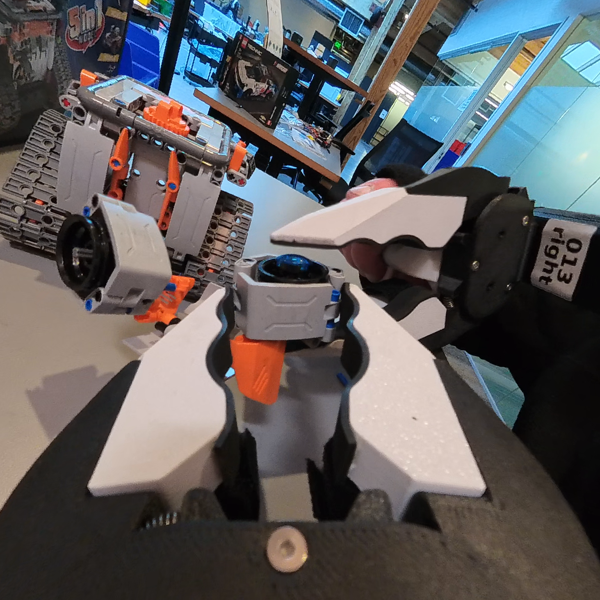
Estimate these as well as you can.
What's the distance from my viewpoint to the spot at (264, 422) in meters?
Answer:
Approximately 0.216 m
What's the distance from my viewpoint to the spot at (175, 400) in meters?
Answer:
Approximately 0.076 m
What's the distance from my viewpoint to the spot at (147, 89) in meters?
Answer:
Approximately 0.247 m
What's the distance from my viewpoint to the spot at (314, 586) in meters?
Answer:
Approximately 0.043 m
